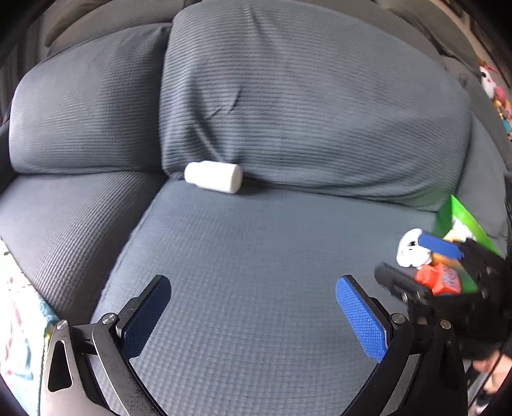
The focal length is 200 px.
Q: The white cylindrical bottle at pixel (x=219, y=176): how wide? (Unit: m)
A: 0.042 m
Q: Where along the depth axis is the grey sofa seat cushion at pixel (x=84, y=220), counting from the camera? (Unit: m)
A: 0.203 m
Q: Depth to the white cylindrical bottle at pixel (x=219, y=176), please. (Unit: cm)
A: 27.0 cm
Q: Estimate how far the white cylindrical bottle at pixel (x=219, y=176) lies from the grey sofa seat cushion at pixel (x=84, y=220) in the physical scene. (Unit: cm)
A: 21.3 cm
